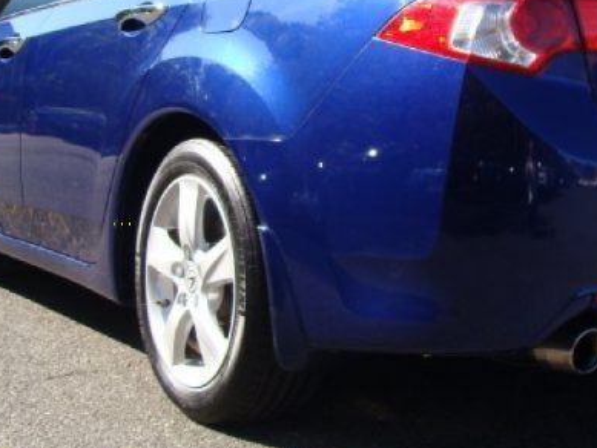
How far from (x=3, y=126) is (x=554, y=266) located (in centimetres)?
250

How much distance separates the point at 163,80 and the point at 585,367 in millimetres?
1408

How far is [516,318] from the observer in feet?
9.17

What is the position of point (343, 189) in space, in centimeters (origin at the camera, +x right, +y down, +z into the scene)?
(10, -8, 295)

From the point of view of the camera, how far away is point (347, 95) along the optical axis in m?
2.96

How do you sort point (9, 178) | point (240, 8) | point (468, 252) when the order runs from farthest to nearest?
point (9, 178) → point (240, 8) → point (468, 252)

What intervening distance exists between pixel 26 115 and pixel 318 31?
5.47ft

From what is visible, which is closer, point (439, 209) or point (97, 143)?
point (439, 209)

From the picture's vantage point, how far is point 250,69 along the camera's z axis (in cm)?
323

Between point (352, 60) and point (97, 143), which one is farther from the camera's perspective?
point (97, 143)

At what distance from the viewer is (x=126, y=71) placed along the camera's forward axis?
3806mm

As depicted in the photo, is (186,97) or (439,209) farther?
(186,97)

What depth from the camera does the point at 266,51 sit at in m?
3.22

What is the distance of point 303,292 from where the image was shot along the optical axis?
3072 millimetres

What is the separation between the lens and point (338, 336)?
302cm

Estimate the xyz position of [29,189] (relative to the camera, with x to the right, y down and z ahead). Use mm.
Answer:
(-884, -117, 4469)

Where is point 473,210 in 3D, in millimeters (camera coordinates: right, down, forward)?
(365, -27, 2745)

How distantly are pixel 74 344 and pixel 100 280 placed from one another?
606 millimetres

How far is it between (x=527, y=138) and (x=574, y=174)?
4.9 inches

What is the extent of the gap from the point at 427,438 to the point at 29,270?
2902mm

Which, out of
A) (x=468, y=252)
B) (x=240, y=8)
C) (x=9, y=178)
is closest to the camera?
(x=468, y=252)

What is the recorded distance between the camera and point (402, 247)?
2.84 m

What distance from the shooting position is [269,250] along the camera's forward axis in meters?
3.15
